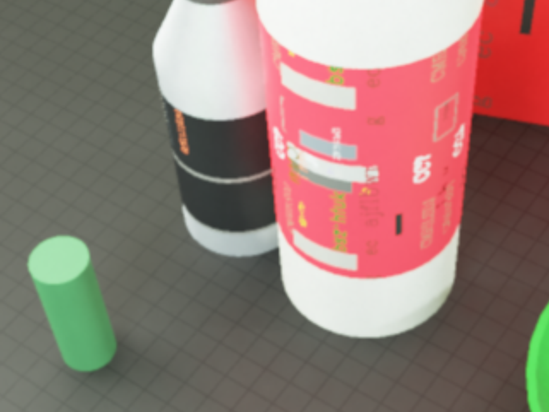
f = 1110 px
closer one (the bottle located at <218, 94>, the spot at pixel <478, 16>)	the spot at pixel <478, 16>
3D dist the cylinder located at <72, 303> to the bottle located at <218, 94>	0.100 metres
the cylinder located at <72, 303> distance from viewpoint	0.434 metres
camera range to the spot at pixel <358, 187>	0.402 metres
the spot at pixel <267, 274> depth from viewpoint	0.498 metres
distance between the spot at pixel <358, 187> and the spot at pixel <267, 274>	0.108 metres
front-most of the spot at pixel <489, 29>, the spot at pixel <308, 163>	the spot at pixel <308, 163>
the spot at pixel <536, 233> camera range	0.504 metres
